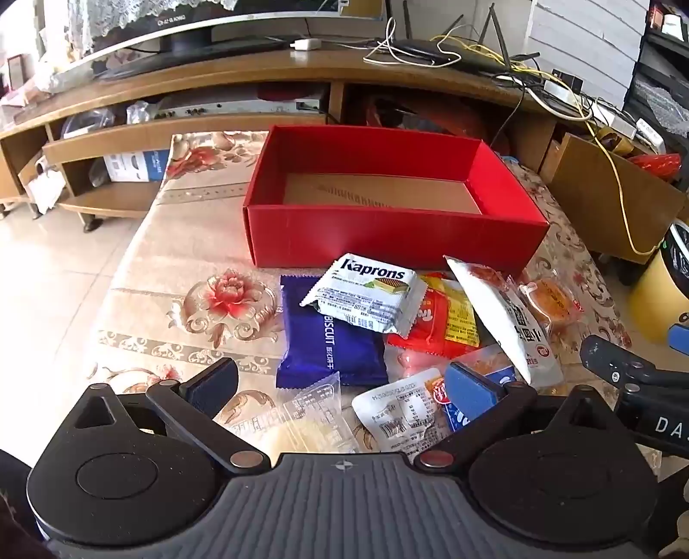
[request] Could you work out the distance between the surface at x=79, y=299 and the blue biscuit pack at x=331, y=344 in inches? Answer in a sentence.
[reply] As the crow flies, the surface at x=79, y=299 to the blue biscuit pack at x=331, y=344 is 27.3 in.
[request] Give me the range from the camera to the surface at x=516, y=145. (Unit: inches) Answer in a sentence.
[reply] In camera coordinates, the surface at x=516, y=145 has a depth of 23.2 in.
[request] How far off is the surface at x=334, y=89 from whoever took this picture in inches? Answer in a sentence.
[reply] The camera is separated from the surface at x=334, y=89 by 17.1 in.
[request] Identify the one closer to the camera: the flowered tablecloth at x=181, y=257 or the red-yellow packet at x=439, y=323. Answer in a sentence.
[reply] In the depth comparison of the flowered tablecloth at x=181, y=257 and the red-yellow packet at x=439, y=323, the closer one is the red-yellow packet.
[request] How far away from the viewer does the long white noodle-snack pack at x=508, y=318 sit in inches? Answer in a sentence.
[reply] The camera sees the long white noodle-snack pack at x=508, y=318 at a depth of 8.7 in.
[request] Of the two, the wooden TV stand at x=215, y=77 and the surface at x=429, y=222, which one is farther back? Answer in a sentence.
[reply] Checking the wooden TV stand at x=215, y=77 against the surface at x=429, y=222, the farther from the camera turns out to be the wooden TV stand at x=215, y=77.
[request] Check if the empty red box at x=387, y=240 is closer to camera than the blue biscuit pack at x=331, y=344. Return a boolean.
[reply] false
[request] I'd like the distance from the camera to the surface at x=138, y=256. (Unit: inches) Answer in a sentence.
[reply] The camera is separated from the surface at x=138, y=256 by 11.3 in.
